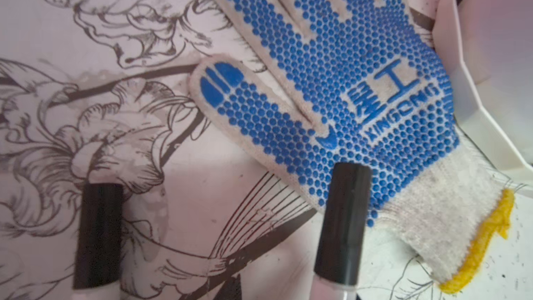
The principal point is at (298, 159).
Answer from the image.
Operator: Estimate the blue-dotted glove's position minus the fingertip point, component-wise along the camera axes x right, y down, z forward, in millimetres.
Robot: (17, -127, 35)
